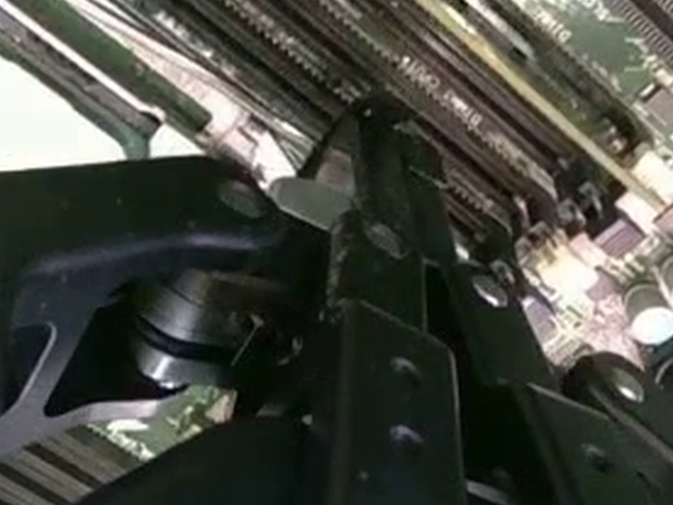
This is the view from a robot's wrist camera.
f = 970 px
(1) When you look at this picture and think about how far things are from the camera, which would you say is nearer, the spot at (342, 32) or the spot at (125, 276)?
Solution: spot at (125, 276)
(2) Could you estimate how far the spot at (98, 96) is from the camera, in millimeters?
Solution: 164
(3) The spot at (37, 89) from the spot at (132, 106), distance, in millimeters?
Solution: 16
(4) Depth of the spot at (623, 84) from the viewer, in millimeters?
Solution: 165
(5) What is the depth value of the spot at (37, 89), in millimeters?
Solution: 161
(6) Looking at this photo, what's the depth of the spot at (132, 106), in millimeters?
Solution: 166
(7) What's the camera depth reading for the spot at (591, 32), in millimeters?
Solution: 161
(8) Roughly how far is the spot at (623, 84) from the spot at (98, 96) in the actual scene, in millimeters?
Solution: 90
